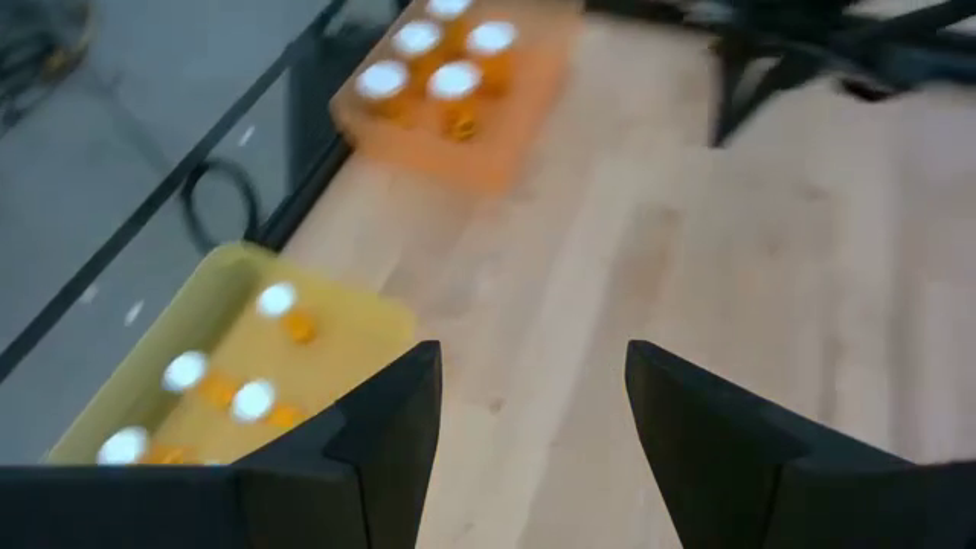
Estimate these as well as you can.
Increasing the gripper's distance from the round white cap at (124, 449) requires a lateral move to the right.
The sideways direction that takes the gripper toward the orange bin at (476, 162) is left.
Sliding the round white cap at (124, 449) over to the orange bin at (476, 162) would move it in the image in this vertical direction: up.
